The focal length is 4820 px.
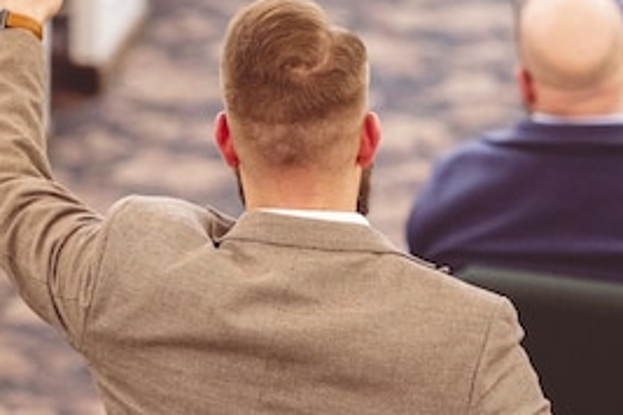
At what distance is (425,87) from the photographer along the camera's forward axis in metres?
11.4

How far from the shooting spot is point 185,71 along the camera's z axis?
11.4m

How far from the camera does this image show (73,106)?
36.2 feet

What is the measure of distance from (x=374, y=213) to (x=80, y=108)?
1.17 meters

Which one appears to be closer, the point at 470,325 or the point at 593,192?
the point at 470,325

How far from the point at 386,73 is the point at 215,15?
68 cm

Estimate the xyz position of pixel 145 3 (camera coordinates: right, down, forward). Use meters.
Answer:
(-0.41, -0.50, 11.89)

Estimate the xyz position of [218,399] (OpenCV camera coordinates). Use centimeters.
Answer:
(-8, 17, 433)

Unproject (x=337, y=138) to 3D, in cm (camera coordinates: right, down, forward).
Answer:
(2, -6, 433)

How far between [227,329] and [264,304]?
41 millimetres

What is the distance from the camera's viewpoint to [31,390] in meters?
8.93

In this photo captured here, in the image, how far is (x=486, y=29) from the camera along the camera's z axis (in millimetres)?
11993

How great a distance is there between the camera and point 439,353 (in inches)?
166

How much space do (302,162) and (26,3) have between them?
40 centimetres

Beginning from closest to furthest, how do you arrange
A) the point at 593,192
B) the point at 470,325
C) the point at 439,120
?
the point at 470,325 < the point at 593,192 < the point at 439,120

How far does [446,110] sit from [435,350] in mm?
6927

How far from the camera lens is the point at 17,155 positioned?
4.55 meters

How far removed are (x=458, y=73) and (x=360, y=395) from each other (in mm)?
7275

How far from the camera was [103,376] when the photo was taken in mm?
4441

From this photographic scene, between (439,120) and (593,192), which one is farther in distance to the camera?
(439,120)

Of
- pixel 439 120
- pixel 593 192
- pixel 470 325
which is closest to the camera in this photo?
pixel 470 325

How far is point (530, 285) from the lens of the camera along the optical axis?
241 inches
